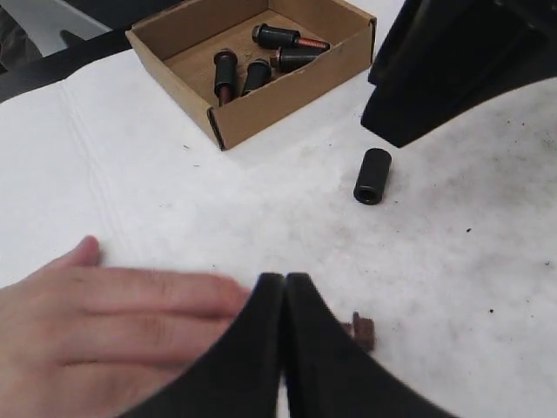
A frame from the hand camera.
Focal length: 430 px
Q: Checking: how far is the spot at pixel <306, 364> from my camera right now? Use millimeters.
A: About 74mm.
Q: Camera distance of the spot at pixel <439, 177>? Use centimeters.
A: About 27.3cm.
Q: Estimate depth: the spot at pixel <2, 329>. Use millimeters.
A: About 188mm.
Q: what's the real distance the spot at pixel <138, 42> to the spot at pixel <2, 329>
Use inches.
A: About 10.0in.
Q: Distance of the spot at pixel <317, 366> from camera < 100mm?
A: Yes.
